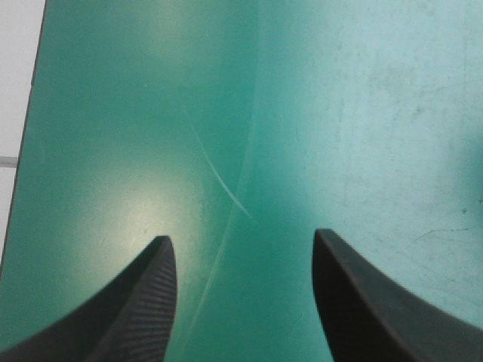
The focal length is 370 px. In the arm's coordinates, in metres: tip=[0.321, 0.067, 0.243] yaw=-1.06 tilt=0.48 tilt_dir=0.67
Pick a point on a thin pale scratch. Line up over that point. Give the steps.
Thin pale scratch: at (222, 182)
Going straight down, the gripper lands at: (260, 227)
Error right in the picture: about -0.030 m
Error up in the picture: about 0.036 m
Picture right, in the arm's axes = (cos(yaw), sin(yaw)) = (cos(-1.06), sin(-1.06)) = (0.489, -0.872)
Picture up, in the arm's axes = (-sin(yaw), cos(yaw)) = (0.872, 0.489)
Move = error right * picture right + error up * picture up = -0.030 * (0.489, -0.872) + 0.036 * (0.872, 0.489) = (0.017, 0.044) m
Goal = tip + move = (0.321, 0.067) + (0.017, 0.044) = (0.338, 0.111) m
Distance to move = sqrt(0.017^2 + 0.044^2) = 0.047 m
Lined up to begin with (within 0.02 m)? 0.047 >= 0.02, so no
